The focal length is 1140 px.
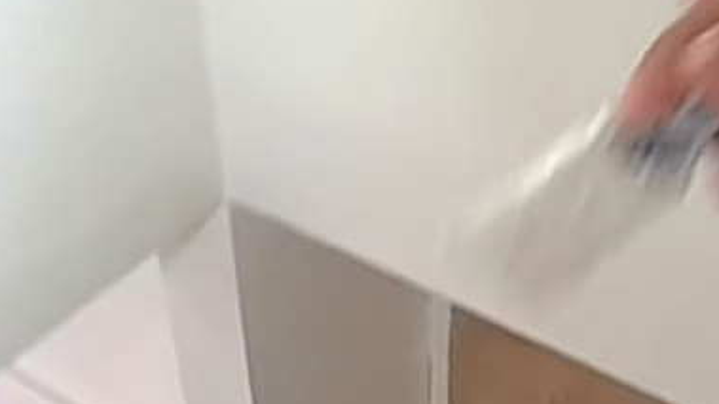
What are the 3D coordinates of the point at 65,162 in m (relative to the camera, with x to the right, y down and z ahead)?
(-0.228, -0.031, 0.904)

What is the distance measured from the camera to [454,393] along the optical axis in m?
1.489

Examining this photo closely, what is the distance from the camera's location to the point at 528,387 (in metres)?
1.392

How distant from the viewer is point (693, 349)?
0.752 meters

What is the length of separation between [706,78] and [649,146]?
3.7cm

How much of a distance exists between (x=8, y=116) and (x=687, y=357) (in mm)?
508

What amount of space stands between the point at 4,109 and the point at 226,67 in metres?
0.171

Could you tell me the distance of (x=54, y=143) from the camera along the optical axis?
0.884 m

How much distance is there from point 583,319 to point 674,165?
0.490 metres

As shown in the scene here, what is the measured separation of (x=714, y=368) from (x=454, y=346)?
70.1 cm

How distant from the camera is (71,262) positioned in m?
0.975

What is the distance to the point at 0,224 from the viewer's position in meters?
0.905

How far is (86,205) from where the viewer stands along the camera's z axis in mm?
949

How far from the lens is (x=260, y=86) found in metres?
0.899

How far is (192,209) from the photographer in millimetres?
1006

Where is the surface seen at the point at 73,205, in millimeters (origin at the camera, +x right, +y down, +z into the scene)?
(-231, 3, 940)

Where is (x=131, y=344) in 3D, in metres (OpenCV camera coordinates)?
(-0.425, 0.266, 2.178)
